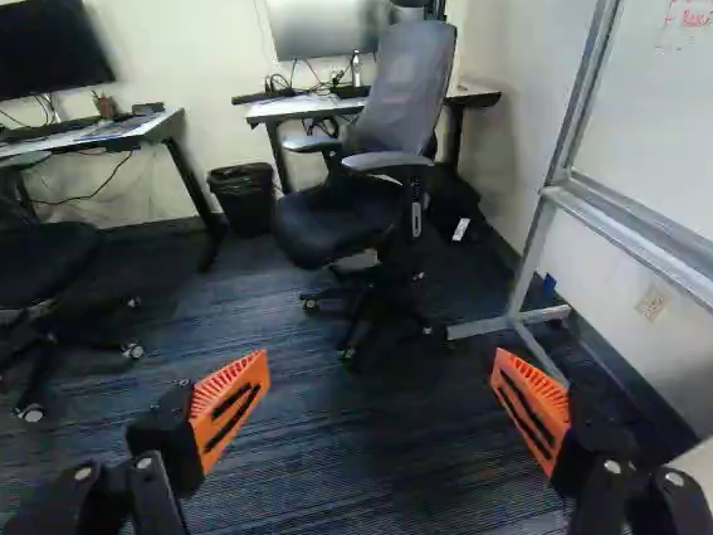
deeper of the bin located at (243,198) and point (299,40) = the bin located at (243,198)
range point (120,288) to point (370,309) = 1.4 m
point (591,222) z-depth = 0.7 m
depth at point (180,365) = 1.3 m
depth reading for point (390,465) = 0.9 m
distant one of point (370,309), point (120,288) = point (120,288)
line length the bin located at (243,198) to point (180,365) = 1.0 m
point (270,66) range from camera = 1.7 m
